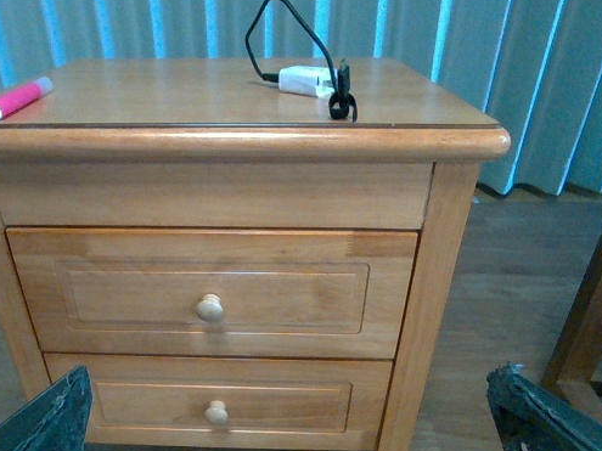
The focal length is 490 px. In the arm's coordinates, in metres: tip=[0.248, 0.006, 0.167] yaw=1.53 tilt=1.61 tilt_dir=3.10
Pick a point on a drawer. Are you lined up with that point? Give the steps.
Drawer: at (211, 292)
Where the gripper would land, going straight down: below the image
Offset right in the image ≈ -0.045 m
Offset up in the image ≈ 0.321 m
Image right, in the arm's axes = (cos(yaw), sin(yaw)) = (cos(1.53), sin(1.53)) = (0.041, 0.999)
Image up, in the arm's axes = (-sin(yaw), cos(yaw)) = (-0.999, 0.041)
Move = offset right × image right + offset up × image up = -0.045 × (0.041, 0.999) + 0.321 × (-0.999, 0.041) = (-0.323, -0.032) m
Goal = tip + move = (0.248, 0.006) + (-0.323, -0.032) = (-0.075, -0.026) m
Length of the move = √((-0.323)² + (-0.032)²) = 0.325 m
Lined up (within 0.02 m)? 0.325 ≥ 0.02, so no
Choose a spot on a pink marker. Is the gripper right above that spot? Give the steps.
Pink marker: at (16, 97)
Where the gripper would land, going straight down: below the image
Offset right in the image ≈ -0.212 m
Offset up in the image ≈ 0.373 m
Image right, in the arm's axes = (cos(yaw), sin(yaw)) = (cos(1.53), sin(1.53)) = (0.041, 0.999)
Image up, in the arm's axes = (-sin(yaw), cos(yaw)) = (-0.999, 0.041)
Move = offset right × image right + offset up × image up = -0.212 × (0.041, 0.999) + 0.373 × (-0.999, 0.041) = (-0.381, -0.196) m
Goal = tip + move = (0.248, 0.006) + (-0.381, -0.196) = (-0.133, -0.190) m
Length of the move = √((-0.381)² + (-0.196)²) = 0.428 m
Lined up (within 0.02 m)? 0.428 ≥ 0.02, so no
